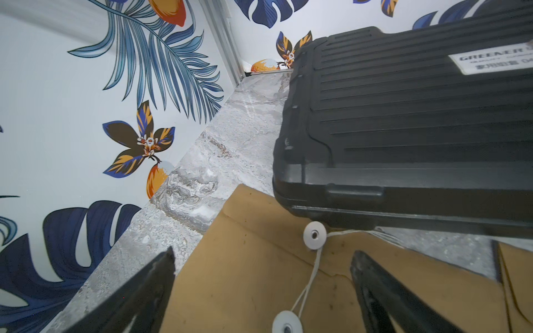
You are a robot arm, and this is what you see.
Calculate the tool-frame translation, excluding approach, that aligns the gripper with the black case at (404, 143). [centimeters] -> 10.4 to the right and 3.5 up
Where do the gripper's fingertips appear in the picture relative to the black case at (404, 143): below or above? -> below
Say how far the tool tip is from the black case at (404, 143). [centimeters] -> 12.6
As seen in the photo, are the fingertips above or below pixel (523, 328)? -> above
